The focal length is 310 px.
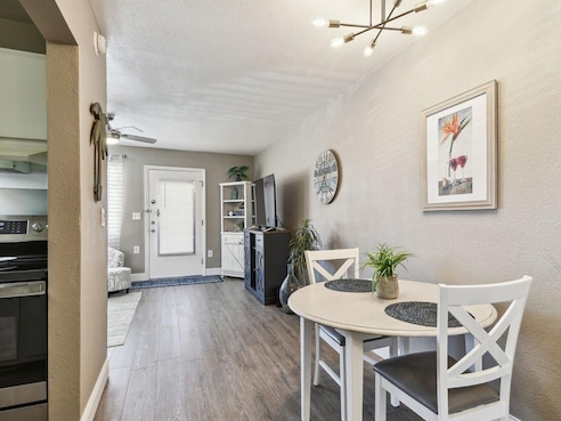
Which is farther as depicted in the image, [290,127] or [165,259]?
[165,259]

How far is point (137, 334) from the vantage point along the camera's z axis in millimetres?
3147

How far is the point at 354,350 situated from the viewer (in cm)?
134

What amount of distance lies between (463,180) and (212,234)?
5.00 m

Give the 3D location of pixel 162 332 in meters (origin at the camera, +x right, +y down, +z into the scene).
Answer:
(-1.16, 1.22, 3.19)

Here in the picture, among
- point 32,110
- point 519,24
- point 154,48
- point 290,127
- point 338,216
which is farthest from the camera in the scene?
point 290,127

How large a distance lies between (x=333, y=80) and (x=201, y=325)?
281cm

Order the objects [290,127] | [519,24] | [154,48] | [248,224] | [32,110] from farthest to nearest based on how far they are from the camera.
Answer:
[248,224], [290,127], [154,48], [32,110], [519,24]

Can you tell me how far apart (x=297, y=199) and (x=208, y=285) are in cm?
219

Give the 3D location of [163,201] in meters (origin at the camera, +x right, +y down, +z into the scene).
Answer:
(-2.07, -0.16, 5.82)

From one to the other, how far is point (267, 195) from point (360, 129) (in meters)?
1.96

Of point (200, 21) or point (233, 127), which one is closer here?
point (200, 21)

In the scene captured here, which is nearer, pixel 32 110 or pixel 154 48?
pixel 32 110

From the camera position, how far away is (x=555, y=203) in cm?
133

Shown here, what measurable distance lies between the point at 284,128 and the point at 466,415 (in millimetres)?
3894

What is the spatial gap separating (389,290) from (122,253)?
475 cm

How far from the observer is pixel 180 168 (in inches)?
233

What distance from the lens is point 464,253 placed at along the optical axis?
1765 millimetres

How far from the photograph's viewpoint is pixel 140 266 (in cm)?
565

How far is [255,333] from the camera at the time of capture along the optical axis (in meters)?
3.07

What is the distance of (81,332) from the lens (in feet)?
5.50

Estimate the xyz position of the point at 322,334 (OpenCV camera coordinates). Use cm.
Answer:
(28, 80, 197)

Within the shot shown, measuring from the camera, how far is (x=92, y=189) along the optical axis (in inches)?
75.5
